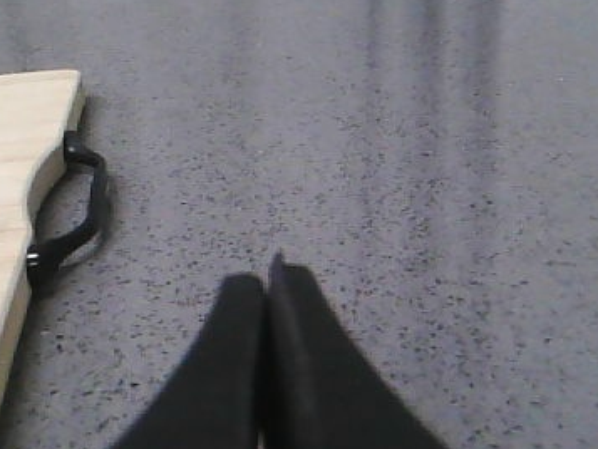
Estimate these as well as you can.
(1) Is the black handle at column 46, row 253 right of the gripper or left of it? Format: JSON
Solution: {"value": "left"}
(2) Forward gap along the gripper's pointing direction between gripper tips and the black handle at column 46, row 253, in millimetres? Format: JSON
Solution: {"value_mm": 155}
